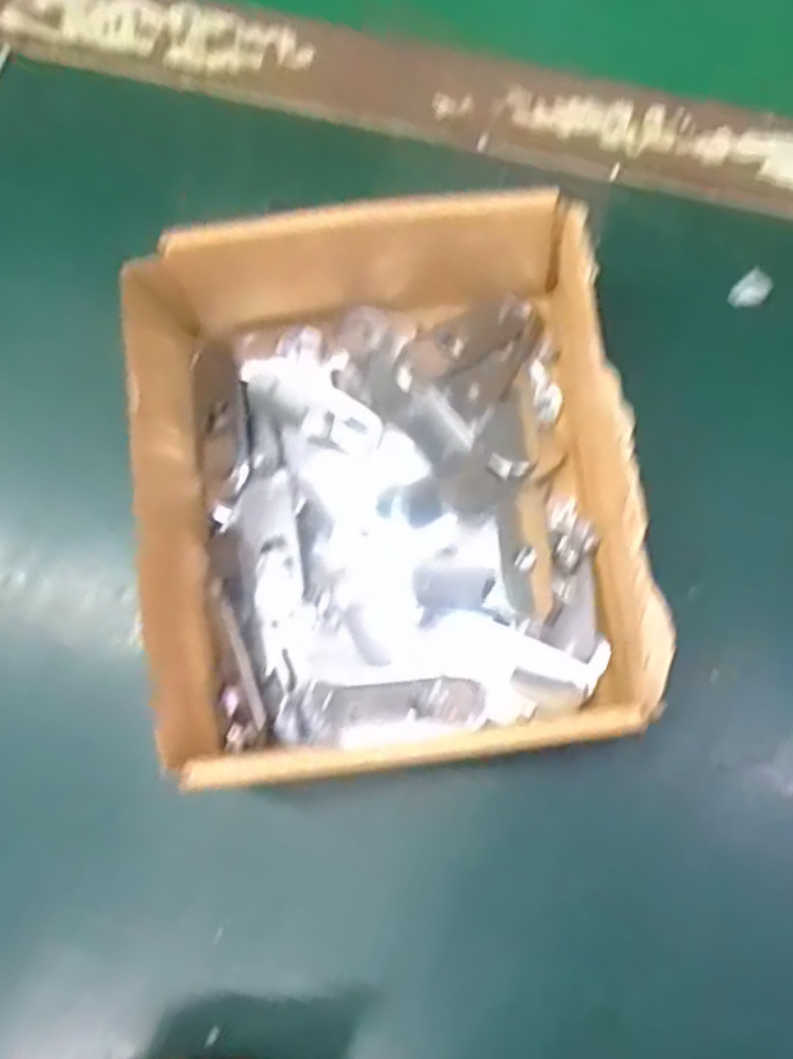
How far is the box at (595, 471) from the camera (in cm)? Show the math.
Endpoints: (390, 197), (390, 771)
Physical size ≈ 18.4 cm
Size in pixels = 771 - 197 = 574 px
Focal length ≈ 860 px
Distance from the camera = focal length × physical size / size in pixels = 860 × 18.4 / 574 = 27.6 cm
